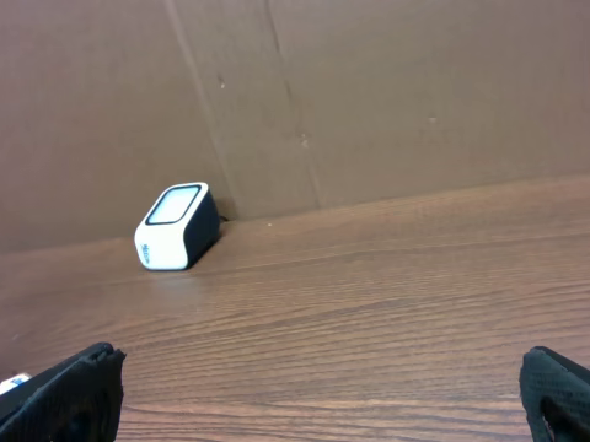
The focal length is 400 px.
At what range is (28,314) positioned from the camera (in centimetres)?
59.1

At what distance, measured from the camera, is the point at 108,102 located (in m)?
0.674

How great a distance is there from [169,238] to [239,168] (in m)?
0.168

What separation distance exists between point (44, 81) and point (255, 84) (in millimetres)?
365

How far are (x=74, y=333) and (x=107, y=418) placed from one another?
0.484m

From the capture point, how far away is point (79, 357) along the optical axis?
0.282ft

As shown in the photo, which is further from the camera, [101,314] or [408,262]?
[101,314]

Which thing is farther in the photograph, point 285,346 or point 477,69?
point 477,69

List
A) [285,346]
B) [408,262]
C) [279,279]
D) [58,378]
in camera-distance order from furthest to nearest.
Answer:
[279,279] > [408,262] > [285,346] > [58,378]

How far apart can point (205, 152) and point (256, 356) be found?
39.0 cm

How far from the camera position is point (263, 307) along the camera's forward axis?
1.475 feet

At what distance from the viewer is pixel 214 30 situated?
57.3 centimetres

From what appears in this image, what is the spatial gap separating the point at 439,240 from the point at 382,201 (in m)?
0.158

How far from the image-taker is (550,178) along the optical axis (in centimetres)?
53.3

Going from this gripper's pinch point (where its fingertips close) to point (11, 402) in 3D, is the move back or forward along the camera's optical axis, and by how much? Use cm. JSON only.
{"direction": "back", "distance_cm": 2.4}

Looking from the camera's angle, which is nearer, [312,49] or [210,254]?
[312,49]

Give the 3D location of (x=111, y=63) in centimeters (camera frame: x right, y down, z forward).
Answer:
(-28.2, -24.4, 64.0)

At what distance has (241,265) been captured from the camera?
551 millimetres

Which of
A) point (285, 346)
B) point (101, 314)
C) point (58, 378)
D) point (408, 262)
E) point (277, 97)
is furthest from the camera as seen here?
point (277, 97)

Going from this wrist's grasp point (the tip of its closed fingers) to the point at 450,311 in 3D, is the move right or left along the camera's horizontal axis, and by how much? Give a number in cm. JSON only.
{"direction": "right", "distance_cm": 13.6}

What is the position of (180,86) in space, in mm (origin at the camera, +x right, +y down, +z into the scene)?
(-174, -206, 627)

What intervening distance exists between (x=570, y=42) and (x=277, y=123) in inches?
15.91

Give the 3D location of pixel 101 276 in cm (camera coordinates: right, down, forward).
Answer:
(-29.6, 8.6, 64.2)

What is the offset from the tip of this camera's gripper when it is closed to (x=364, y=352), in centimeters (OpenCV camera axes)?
(5.3, 8.1, 25.0)

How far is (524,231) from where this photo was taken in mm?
438

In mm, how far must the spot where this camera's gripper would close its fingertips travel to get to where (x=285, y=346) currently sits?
299

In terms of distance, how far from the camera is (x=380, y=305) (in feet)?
1.295
